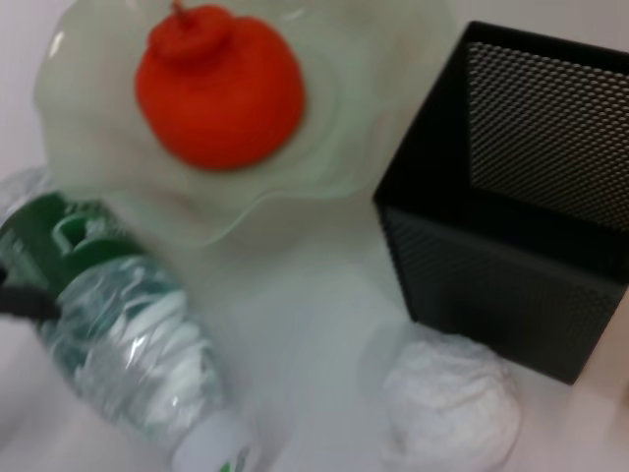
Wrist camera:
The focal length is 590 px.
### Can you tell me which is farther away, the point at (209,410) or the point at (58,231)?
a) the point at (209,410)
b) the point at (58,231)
b) the point at (58,231)

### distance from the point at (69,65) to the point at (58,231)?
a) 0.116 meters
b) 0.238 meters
a) 0.116 meters

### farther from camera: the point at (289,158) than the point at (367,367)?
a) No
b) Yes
b) Yes

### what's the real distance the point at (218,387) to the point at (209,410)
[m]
0.012 meters.

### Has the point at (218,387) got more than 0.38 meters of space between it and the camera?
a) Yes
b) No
b) No

